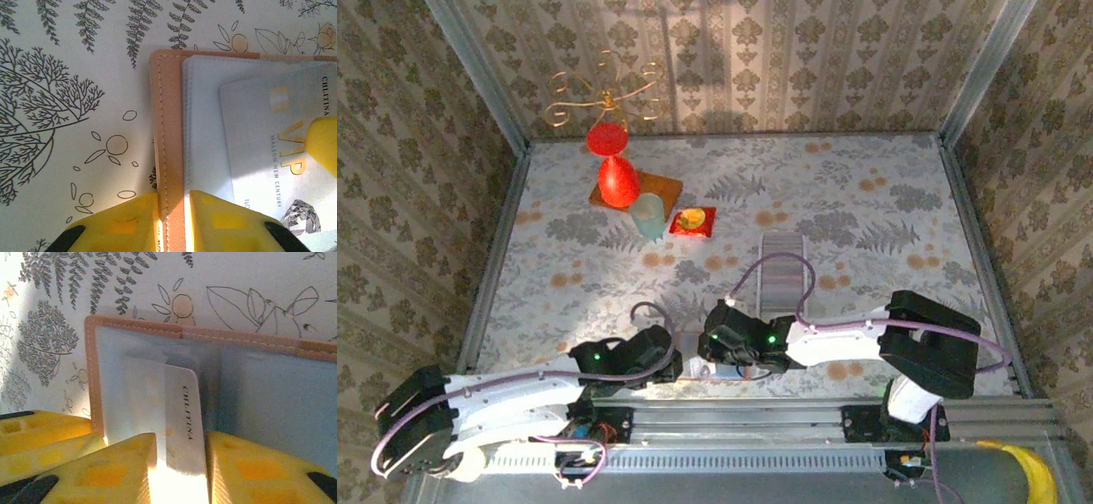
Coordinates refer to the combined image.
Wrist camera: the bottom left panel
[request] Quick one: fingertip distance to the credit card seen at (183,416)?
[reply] 10 mm
